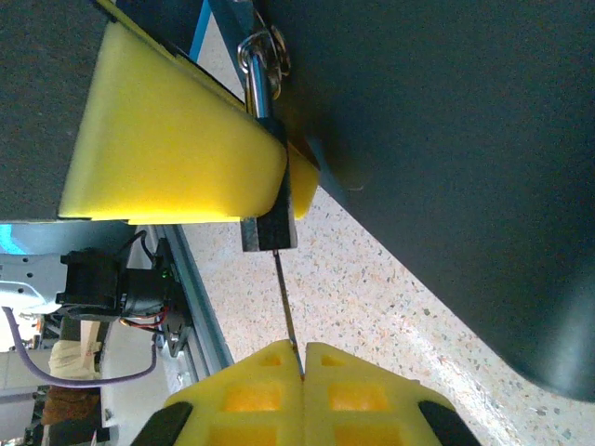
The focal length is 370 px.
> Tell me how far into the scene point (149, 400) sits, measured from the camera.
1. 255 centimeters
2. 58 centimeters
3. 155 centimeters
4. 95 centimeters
2
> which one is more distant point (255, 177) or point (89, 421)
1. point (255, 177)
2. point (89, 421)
2
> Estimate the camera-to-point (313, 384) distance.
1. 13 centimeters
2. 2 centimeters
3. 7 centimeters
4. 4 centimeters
3
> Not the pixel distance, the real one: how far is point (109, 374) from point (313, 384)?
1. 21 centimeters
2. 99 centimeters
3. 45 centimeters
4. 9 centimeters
2
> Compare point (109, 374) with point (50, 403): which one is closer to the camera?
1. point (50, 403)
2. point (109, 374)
2
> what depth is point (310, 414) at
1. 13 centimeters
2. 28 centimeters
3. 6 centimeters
3
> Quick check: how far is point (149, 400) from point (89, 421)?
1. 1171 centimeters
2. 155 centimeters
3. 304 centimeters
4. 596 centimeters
3
